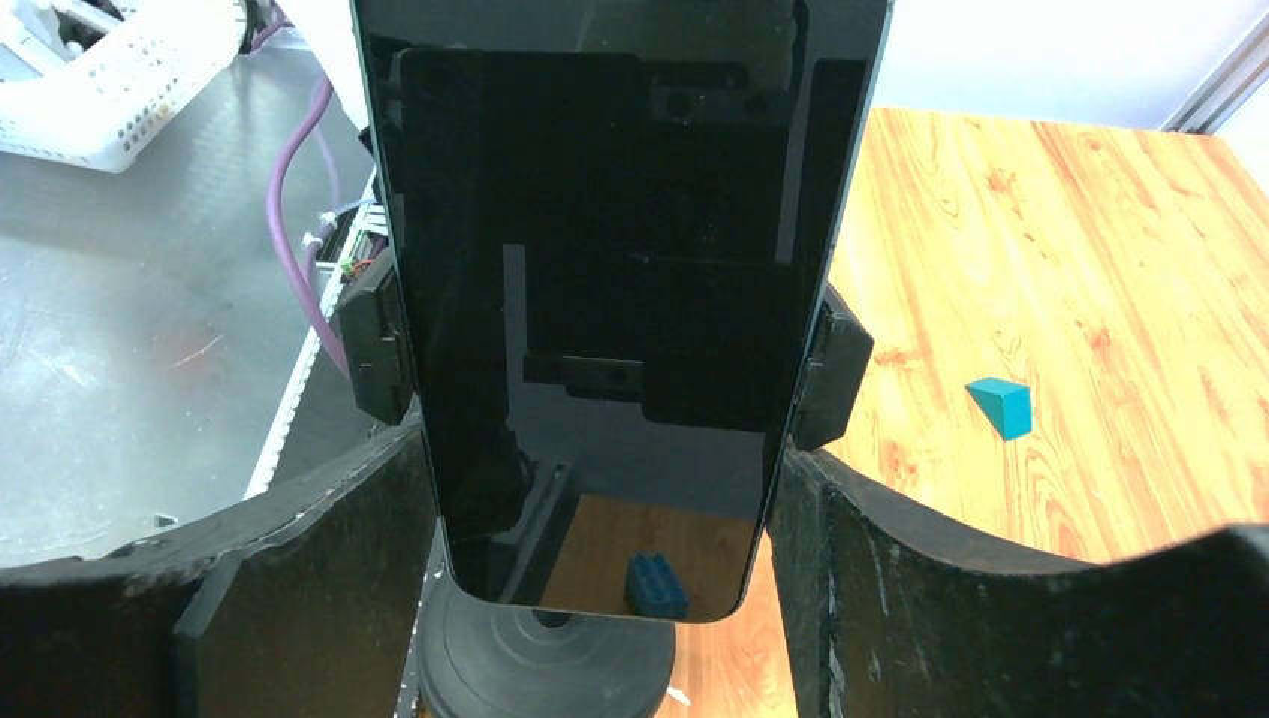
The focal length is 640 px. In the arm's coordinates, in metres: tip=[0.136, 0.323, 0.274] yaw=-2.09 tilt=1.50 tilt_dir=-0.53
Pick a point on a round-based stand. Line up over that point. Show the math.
Round-based stand: pixel (509, 666)
Where the gripper would land: (602, 432)
Gap right in the picture ≈ -0.028 m
Gap up in the picture ≈ -0.024 m
Picture right, in the arm's axes = (cos(yaw), sin(yaw)) = (cos(-2.09), sin(-2.09)) = (-0.496, -0.868)
Picture up, in the arm's axes = (-sin(yaw), cos(yaw)) = (0.868, -0.496)
Move = gap right * picture right + gap up * picture up = -0.028 * (-0.496, -0.868) + (-0.024) * (0.868, -0.496) = (-0.007, 0.036) m
Target = tip + move = (0.136, 0.323) + (-0.007, 0.036) = (0.129, 0.359) m
Length of the move = sqrt((-0.007)^2 + 0.036^2) = 0.037 m
Lined up already (within 0.02 m)? 0.037 >= 0.02, so no
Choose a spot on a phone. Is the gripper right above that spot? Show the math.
Phone: pixel (614, 138)
Where the gripper would land: (602, 432)
Gap right in the picture ≈ -0.003 m
Gap up in the picture ≈ 0.009 m
Picture right, in the arm's axes = (cos(yaw), sin(yaw)) = (cos(-2.09), sin(-2.09)) = (-0.496, -0.868)
Picture up, in the arm's axes = (-sin(yaw), cos(yaw)) = (0.868, -0.496)
Move = gap right * picture right + gap up * picture up = -0.003 * (-0.496, -0.868) + 0.009 * (0.868, -0.496) = (0.009, -0.002) m
Target = tip + move = (0.136, 0.323) + (0.009, -0.002) = (0.145, 0.321) m
Length of the move = sqrt(0.009^2 + (-0.002)^2) = 0.009 m
Lined up (within 0.02 m)? 0.009 < 0.02, so yes
